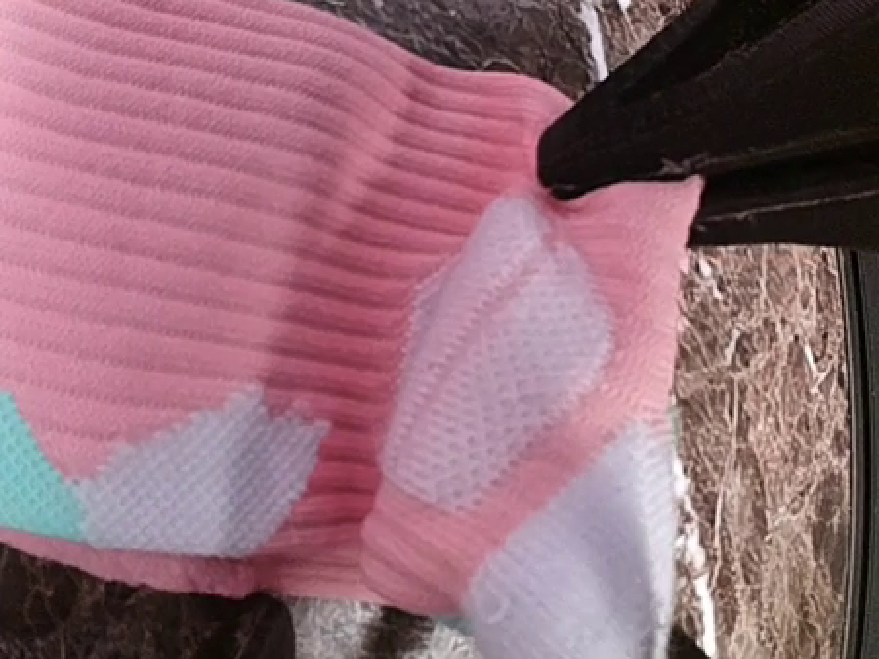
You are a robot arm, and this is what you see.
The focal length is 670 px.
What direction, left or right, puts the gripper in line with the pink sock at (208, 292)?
left
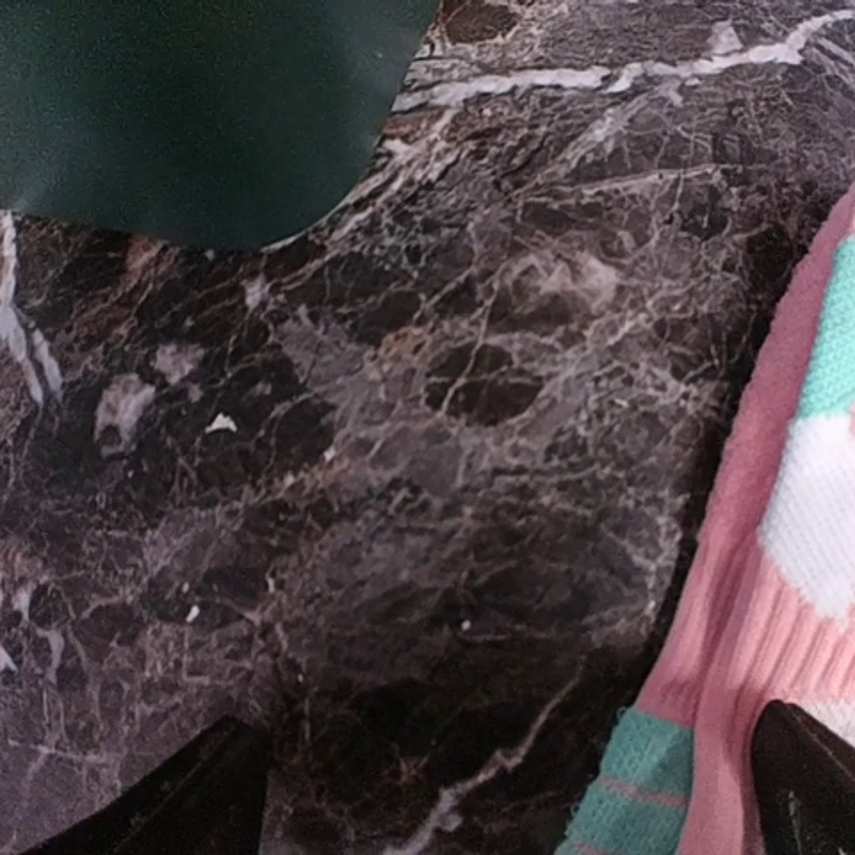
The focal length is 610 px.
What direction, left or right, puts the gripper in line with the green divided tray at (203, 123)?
left
